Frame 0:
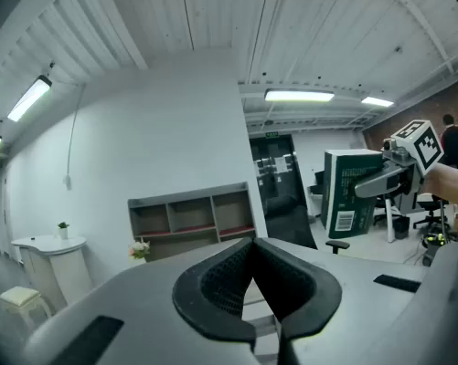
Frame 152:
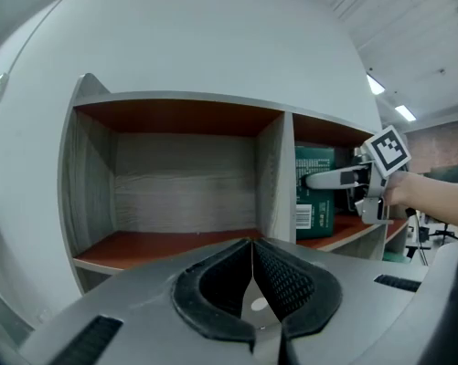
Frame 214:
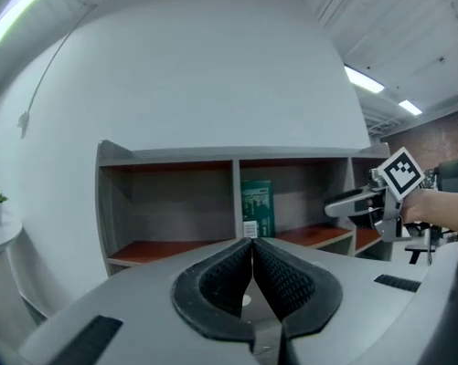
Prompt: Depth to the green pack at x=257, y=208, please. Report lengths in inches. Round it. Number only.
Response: 13

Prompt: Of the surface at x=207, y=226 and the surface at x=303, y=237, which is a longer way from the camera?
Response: surface at x=207, y=226

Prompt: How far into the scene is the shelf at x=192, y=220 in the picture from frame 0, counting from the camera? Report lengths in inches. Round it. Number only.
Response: 42

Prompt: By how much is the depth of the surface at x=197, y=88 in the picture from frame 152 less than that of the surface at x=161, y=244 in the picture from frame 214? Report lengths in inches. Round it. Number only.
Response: 4

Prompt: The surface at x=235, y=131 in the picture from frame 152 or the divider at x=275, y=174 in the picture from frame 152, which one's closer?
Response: divider at x=275, y=174 in the picture from frame 152

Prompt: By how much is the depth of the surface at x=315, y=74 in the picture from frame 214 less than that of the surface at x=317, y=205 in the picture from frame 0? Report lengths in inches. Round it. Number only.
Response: 126

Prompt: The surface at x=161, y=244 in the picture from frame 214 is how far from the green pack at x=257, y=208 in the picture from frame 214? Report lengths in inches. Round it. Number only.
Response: 11

